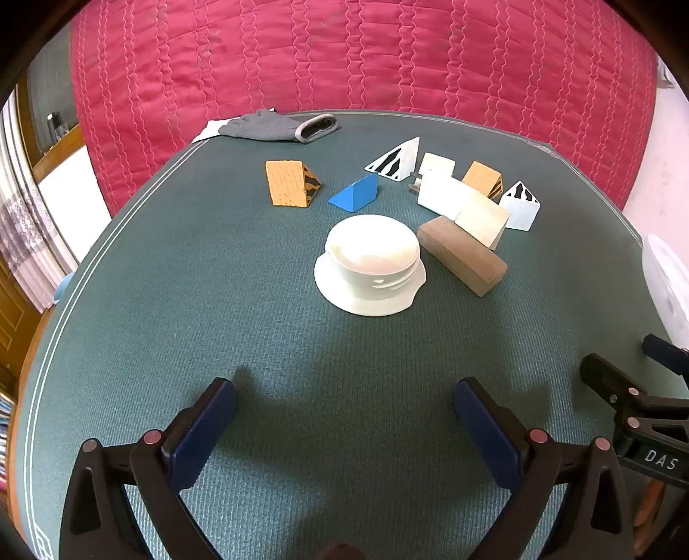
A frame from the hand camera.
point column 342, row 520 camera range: 7.8cm.
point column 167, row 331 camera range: 12.9cm.
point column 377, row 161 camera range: 22.3cm.
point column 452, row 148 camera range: 29.7cm.
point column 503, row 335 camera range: 12.9cm.
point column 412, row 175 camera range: 23.5cm.
